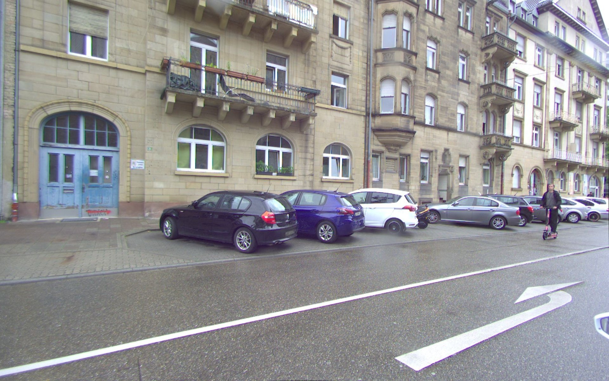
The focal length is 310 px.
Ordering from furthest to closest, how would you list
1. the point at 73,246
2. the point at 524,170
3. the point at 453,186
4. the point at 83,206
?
the point at 524,170 > the point at 453,186 > the point at 83,206 > the point at 73,246

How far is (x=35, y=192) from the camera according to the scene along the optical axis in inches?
415

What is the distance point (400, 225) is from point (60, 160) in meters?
12.1

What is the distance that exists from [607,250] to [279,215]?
9147mm

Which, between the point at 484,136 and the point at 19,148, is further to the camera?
the point at 484,136

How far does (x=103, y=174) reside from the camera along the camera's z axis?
11676 mm

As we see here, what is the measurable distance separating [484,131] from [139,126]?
24207mm

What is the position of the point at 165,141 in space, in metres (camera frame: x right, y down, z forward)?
(-5.47, -1.90, 12.11)

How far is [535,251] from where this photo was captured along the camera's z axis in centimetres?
840

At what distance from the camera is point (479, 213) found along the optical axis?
1435cm

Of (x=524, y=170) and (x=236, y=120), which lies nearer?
(x=236, y=120)

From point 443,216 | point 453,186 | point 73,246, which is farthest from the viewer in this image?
point 453,186

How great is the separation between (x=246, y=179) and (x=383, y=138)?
8837 mm

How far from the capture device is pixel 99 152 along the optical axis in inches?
454

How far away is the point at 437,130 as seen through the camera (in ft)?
70.3

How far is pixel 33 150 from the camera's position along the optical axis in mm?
10366

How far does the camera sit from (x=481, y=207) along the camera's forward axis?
564 inches

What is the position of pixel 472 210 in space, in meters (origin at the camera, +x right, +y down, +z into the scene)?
(7.62, 0.77, 14.41)

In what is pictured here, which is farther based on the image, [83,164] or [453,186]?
[453,186]

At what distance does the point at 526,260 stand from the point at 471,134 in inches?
746

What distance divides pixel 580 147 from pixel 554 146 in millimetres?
9368

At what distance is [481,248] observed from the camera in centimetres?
884

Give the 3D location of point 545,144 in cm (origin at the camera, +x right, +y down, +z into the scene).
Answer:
(2305, -447, 3019)
